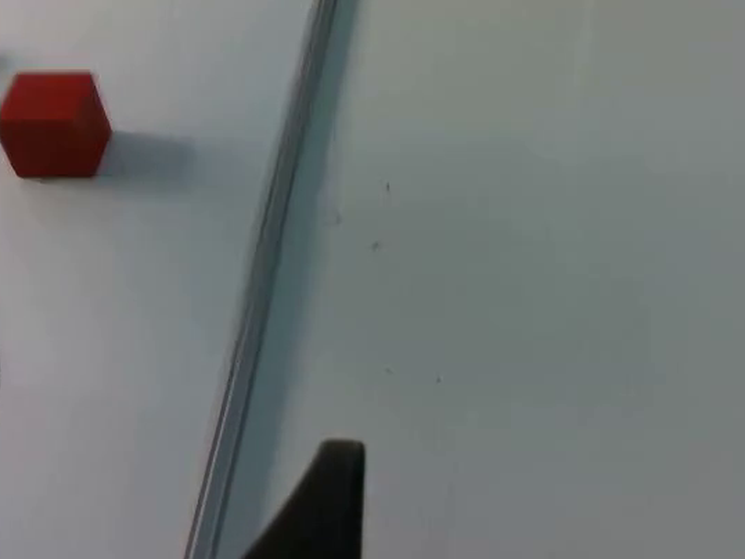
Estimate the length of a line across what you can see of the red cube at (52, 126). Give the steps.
True span: about 6.7 cm
Opposite edges: (52, 71), (52, 177)
Span in the image = 177 - 71 = 106 px
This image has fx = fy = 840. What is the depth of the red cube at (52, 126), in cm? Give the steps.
Depth = focal length * true span / span in the image = 840 * 6.7 / 106 = 53.1 cm
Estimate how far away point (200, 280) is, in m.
0.493
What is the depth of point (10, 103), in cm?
52.5
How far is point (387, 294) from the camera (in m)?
0.489
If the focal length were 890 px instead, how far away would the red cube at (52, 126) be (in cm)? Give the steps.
Depth = focal length * true span / span in the image = 890 * 6.7 / 106 = 56.3 cm
